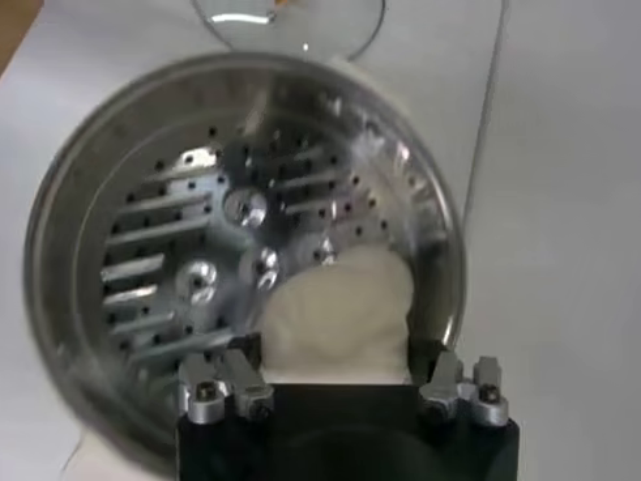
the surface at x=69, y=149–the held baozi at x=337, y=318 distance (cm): 20.4
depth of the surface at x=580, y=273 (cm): 60.4
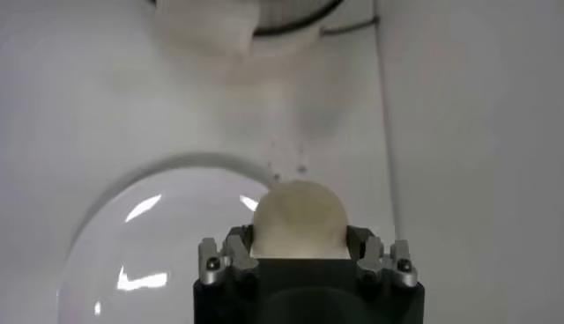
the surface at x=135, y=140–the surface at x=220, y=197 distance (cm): 13.3
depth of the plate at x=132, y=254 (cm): 35.5
